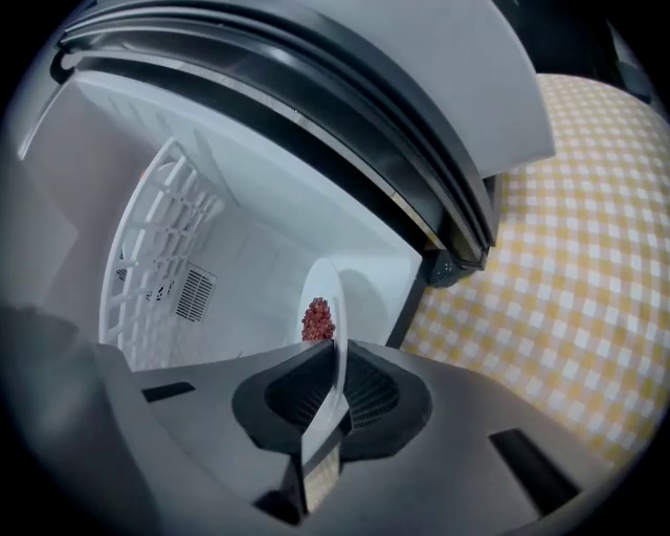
What's the distance to the spot at 380,317 from the camera position? A rough figure will do.
Answer: 130 mm.
Report the depth value at the spot at 358,396. A rough figure will do.
Answer: 83 mm.
Compute the depth of the spot at 358,209 in camera coordinates. A rough figure will do.
Answer: 106 mm.
For the spot at 448,347 and the spot at 248,274, which is farther from the camera?
Answer: The spot at 248,274.
What is the depth value of the spot at 224,276? A rough figure will do.
Answer: 229 mm.
If I drew a straight line from the spot at 448,347 to the spot at 358,396, how long would it be? A rough figure will do.
Answer: 96 mm.
